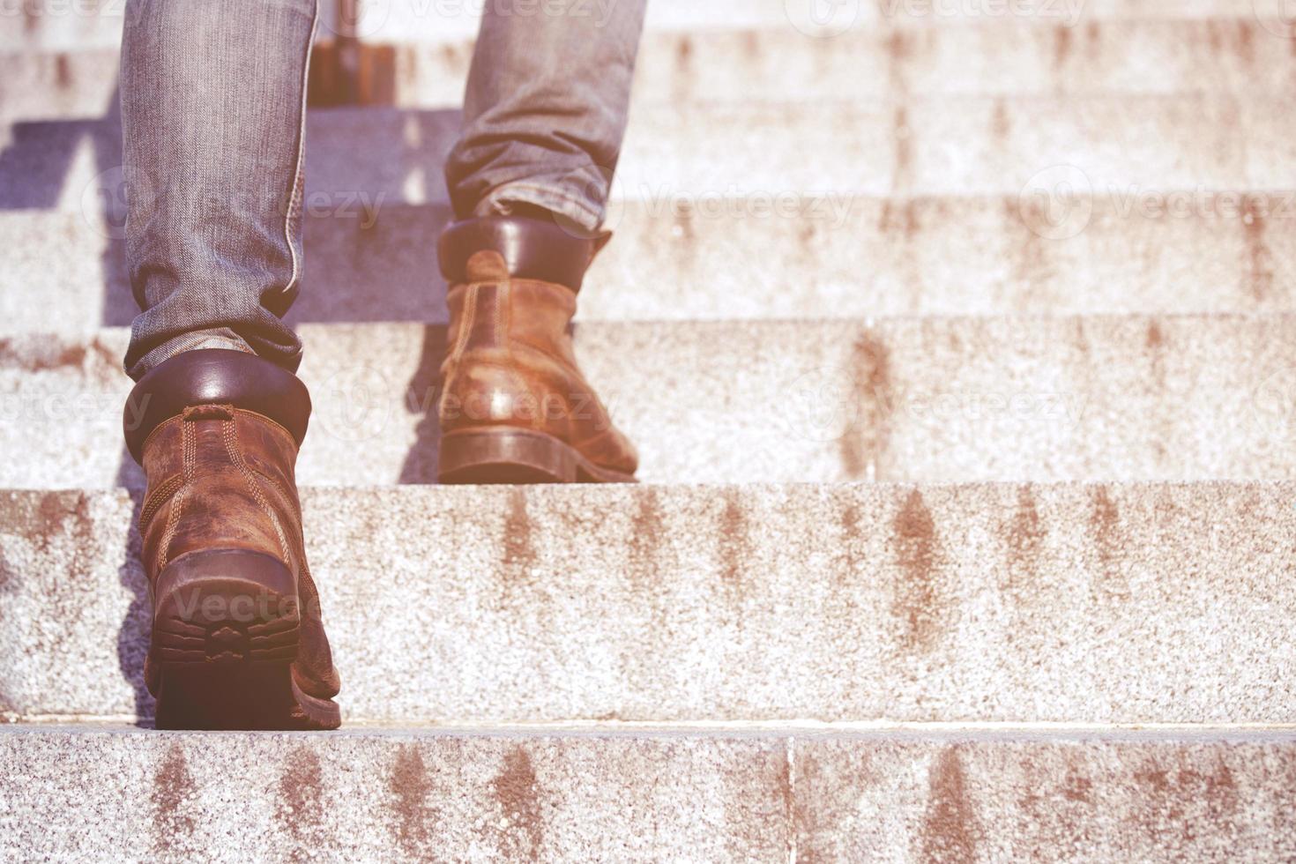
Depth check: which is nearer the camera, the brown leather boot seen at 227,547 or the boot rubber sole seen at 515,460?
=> brown leather boot
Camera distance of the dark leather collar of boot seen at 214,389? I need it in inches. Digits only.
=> 41.8
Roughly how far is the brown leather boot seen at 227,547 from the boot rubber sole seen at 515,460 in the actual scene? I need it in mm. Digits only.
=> 298
